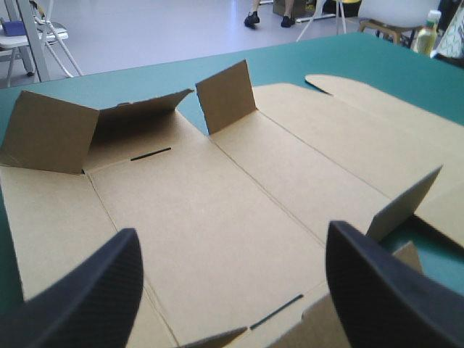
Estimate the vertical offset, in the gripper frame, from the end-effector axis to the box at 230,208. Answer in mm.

136 millimeters down

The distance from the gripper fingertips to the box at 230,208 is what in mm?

304 millimeters

